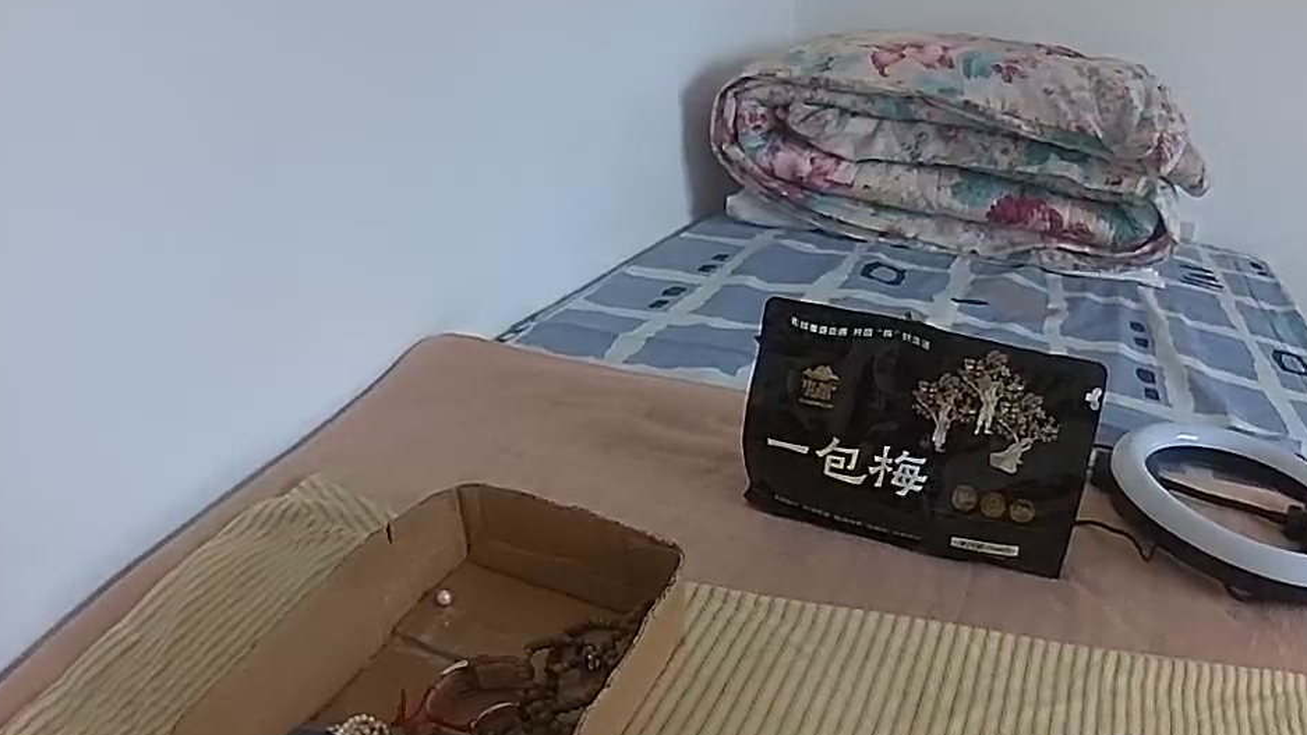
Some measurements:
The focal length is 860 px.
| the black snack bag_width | 0.147 metres. |
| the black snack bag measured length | 0.234 metres. |
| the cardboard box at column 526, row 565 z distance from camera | 0.526 metres. |
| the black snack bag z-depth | 0.564 metres. |
